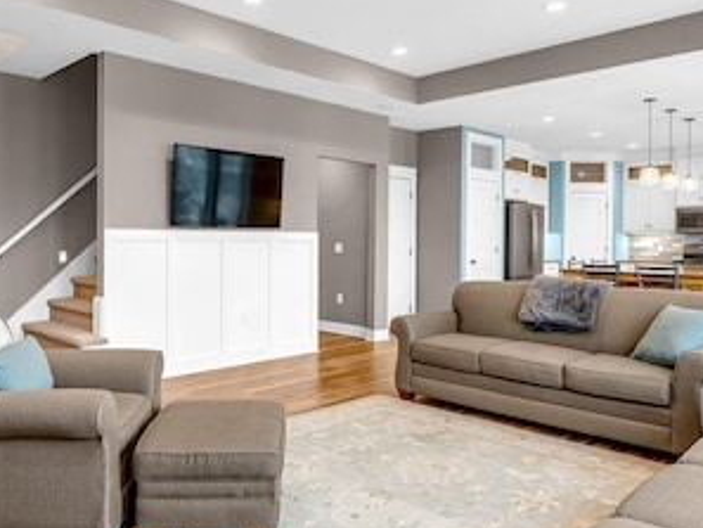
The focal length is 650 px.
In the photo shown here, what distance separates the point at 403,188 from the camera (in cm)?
819

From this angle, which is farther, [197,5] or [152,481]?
[197,5]

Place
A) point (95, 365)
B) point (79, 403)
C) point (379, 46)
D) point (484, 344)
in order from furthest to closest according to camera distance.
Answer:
point (379, 46)
point (484, 344)
point (95, 365)
point (79, 403)

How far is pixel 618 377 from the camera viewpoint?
145 inches

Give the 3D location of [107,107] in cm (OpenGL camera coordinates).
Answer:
(-185, 119, -485)

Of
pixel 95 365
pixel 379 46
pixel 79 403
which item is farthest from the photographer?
pixel 379 46

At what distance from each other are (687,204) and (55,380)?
9385 mm

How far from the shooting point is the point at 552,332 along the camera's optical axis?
14.9ft

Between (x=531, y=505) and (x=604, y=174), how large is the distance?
27.8 ft

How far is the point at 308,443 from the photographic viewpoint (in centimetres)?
367

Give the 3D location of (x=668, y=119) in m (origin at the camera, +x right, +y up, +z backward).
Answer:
(3.61, 1.66, -7.51)

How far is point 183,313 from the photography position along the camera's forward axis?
537 cm

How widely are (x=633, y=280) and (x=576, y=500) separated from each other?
436 cm

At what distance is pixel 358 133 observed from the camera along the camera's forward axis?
6894 mm

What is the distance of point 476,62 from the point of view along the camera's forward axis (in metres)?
6.00

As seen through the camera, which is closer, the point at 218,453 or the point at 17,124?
the point at 218,453

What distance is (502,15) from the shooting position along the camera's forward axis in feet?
15.4

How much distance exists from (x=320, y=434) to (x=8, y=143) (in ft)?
13.2

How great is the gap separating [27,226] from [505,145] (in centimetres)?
591

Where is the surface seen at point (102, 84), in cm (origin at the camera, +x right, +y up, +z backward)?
(-188, 136, -482)

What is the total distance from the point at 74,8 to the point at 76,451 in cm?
291

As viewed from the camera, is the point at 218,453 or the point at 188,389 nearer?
the point at 218,453

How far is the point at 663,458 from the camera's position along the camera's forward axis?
11.9ft
